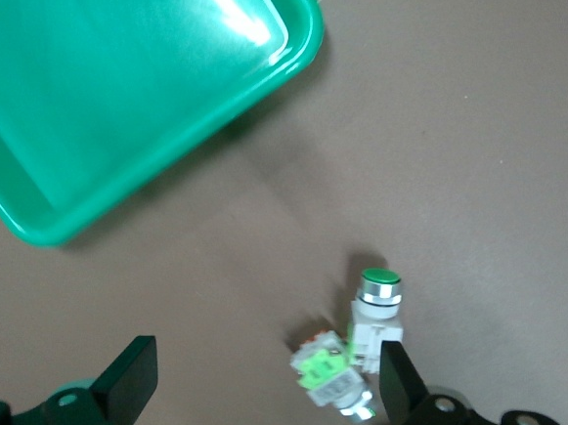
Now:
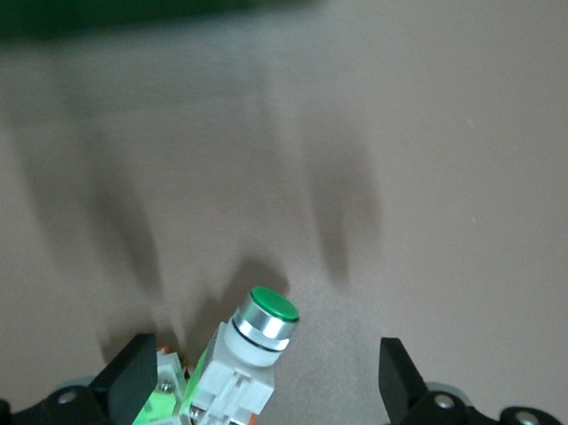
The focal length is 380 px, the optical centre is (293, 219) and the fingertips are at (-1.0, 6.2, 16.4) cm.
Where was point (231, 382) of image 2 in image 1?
[373, 333]
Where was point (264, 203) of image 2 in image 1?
[346, 214]
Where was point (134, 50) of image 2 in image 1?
[225, 162]
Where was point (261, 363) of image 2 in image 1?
[388, 316]
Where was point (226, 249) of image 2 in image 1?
[335, 254]
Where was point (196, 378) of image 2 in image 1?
[351, 338]
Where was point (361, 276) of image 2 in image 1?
[434, 235]
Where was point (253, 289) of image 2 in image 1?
[363, 272]
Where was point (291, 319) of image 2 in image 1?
[396, 281]
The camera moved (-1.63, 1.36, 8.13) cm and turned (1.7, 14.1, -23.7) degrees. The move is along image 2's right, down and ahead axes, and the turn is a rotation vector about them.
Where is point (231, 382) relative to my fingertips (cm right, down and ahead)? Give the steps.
Same point in image 1: (373, 333)
Lens distortion: small
Corrected for the turn = (373, 333) rotated by (-1.7, -14.1, 23.7) degrees = (226, 348)
Disparity in y = 348 - 382 = -34 px
Pixels from centre = 348 - 219 = 129 px
Depth = (focal length * move down - pixels from centre * move ahead) / disparity = (380 * 1.36 - 129 * 8.13) / (-34) = (516.8 - 1048.77) / (-34) = -531.97 / (-34) = 15.6 cm
Right of the camera = (x - centre x) * depth / focal length = (231 - 293) * 15.6 / 380 = -2.5 cm
Down from the camera = (y - centre y) * depth / focal length = (382 - 219) * 15.6 / 380 = 6.7 cm
From the fingertips = (right, down, depth) - fingertips = (-2.5, 6.7, 15.6) - (-1.0, 6.2, 16.4) = (-1.5, 0.5, -0.8) cm
Between the fingers? yes
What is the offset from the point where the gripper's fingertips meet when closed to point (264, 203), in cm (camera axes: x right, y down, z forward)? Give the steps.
Same point in image 1: (346, 214)
Lens distortion: small
Corrected for the turn = (346, 214) rotated by (-1.7, -14.1, 23.7) degrees = (250, 228)
Disparity in y = 228 - 203 = 25 px
Pixels from centre = 228 - 219 = 9 px
Depth = (focal length * move down - pixels from centre * move ahead) / disparity = (380 * 1.36 - 9 * 8.13) / 25 = (516.8 - 73.17) / 25 = 443.63 / 25 = 17.7 cm
Right of the camera = (x - centre x) * depth / focal length = (264 - 293) * 17.7 / 380 = -1.4 cm
Down from the camera = (y - centre y) * depth / focal length = (203 - 219) * 17.7 / 380 = -0.7 cm
From the fingertips = (right, down, depth) - fingertips = (-1.4, -0.7, 17.7) - (-1.0, 6.2, 16.4) = (-0.4, -6.9, 1.3) cm
Between the fingers? no
